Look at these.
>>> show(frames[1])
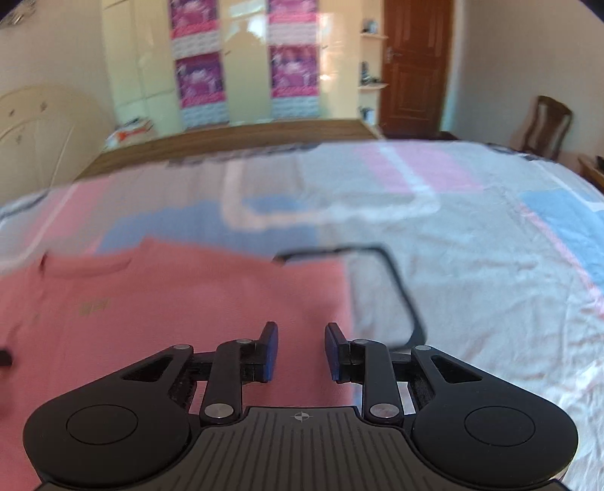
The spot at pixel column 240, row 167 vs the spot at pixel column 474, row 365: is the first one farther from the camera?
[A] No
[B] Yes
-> [B] Yes
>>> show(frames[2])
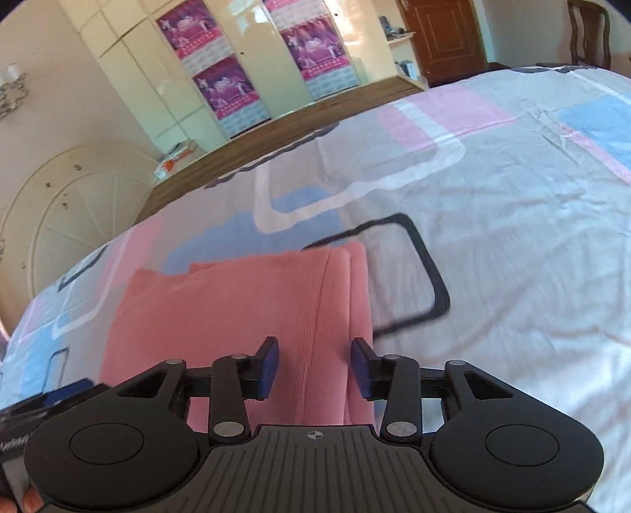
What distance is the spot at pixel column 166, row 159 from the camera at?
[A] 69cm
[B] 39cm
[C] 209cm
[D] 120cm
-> [C] 209cm
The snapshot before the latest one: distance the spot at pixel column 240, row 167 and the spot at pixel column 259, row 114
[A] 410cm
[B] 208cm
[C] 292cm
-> [B] 208cm
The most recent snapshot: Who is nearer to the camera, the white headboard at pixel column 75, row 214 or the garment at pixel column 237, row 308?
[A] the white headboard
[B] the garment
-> [B] the garment
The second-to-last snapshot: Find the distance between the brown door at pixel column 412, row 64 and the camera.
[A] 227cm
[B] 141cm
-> [A] 227cm
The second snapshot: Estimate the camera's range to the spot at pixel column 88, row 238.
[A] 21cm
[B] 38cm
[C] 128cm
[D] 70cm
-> [C] 128cm
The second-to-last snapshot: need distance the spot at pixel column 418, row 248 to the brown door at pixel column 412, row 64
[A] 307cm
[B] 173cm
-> [A] 307cm
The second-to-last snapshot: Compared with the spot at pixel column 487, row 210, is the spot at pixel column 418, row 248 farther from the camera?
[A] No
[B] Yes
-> [A] No
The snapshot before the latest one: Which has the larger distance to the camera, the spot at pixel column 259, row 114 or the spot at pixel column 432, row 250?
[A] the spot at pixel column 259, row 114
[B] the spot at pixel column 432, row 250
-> [A] the spot at pixel column 259, row 114
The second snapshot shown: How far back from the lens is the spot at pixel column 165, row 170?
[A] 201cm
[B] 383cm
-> [A] 201cm
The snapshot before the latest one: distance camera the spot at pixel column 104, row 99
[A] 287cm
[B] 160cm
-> [B] 160cm
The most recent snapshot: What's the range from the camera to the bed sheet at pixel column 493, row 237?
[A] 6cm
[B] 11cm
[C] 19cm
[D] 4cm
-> [C] 19cm
